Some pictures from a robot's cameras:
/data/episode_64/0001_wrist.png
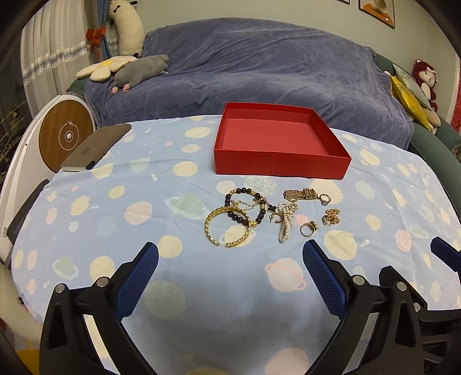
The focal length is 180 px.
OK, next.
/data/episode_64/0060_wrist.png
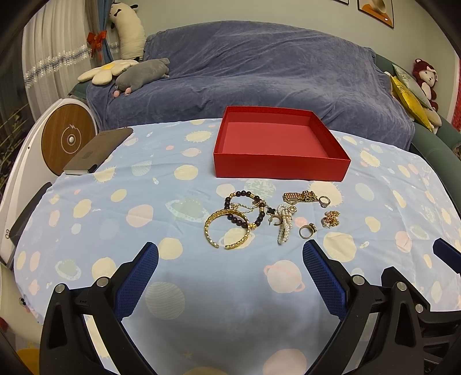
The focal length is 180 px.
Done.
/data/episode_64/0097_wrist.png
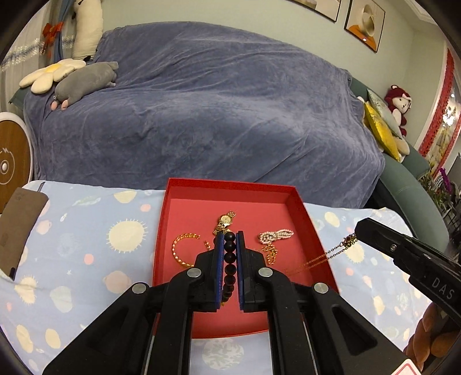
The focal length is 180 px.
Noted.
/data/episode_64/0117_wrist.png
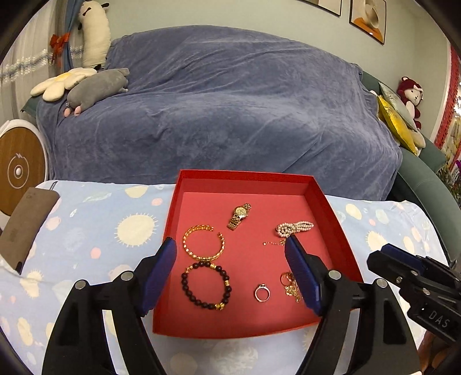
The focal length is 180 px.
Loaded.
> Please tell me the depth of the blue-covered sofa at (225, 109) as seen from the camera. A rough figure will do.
About 674 mm
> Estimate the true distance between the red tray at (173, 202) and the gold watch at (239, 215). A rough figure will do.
About 101 mm
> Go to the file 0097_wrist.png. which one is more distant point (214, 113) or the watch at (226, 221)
Point (214, 113)
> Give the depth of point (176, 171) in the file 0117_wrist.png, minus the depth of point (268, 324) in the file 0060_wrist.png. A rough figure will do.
592 mm
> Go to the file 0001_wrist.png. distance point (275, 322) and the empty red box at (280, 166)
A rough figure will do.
About 229 mm
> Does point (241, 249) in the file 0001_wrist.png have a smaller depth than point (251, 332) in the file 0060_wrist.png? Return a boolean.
False
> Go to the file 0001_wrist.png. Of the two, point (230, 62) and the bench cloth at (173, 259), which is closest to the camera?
The bench cloth at (173, 259)
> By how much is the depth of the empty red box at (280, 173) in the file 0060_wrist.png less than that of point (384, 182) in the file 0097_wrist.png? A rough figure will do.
558 mm
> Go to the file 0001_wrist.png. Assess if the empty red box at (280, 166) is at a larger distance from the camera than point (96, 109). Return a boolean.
False
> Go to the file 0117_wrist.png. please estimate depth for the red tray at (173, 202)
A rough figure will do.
About 236 mm
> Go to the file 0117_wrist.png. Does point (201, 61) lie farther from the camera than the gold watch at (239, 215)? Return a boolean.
True
